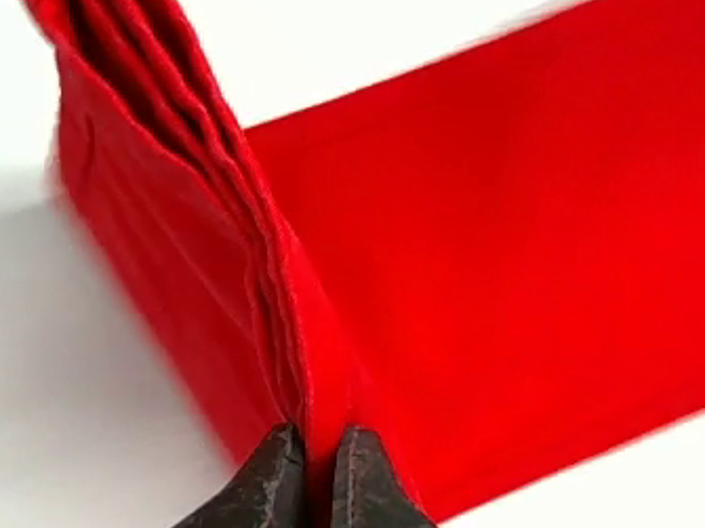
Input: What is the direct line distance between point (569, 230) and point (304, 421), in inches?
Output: 10.7 in.
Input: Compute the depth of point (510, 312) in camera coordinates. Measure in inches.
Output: 14.7 in.
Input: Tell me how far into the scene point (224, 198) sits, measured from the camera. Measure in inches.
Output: 6.3 in.
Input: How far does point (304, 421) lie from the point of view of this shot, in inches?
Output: 5.4 in.
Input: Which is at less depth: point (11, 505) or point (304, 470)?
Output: Point (304, 470).
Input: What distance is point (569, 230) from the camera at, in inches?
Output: 15.0 in.
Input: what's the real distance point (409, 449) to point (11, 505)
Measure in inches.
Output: 6.6 in.
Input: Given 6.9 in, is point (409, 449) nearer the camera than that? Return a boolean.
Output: False
